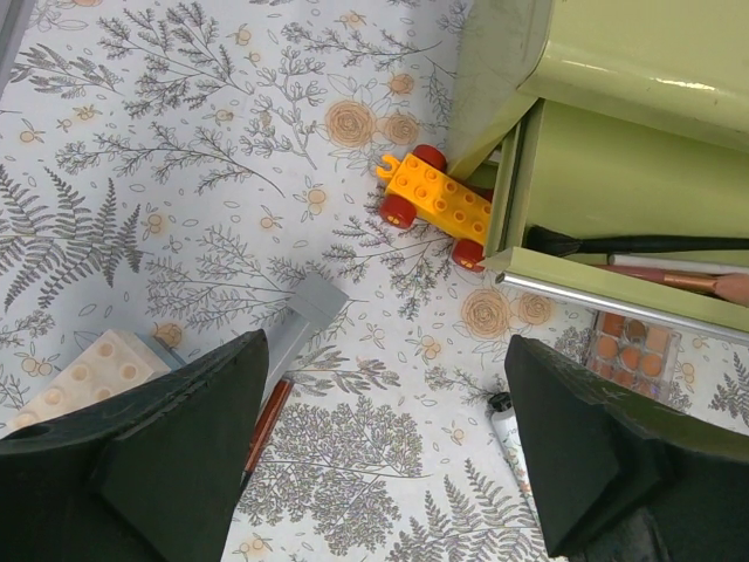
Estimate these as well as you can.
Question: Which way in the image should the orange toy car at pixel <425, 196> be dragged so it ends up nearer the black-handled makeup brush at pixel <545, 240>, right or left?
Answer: right

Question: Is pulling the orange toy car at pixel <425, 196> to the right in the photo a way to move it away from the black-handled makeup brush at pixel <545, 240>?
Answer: no

